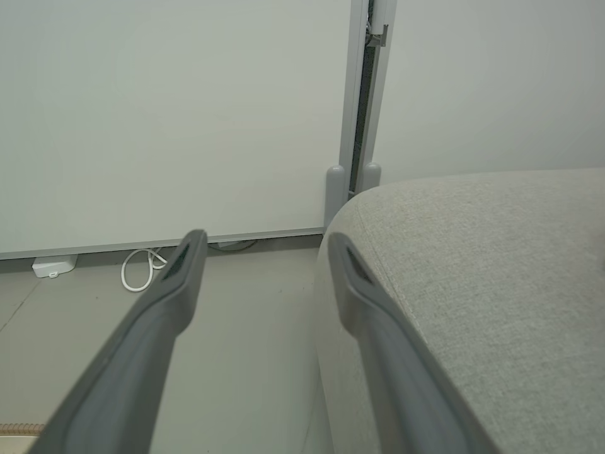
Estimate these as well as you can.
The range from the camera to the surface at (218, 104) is 0.557 meters.
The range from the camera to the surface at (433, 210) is 0.316 meters.
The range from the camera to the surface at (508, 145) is 0.698 meters.
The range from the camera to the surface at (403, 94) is 0.605 meters.
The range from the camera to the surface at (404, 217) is 0.317 meters.
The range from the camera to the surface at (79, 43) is 0.462 meters.
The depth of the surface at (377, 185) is 0.706 meters.
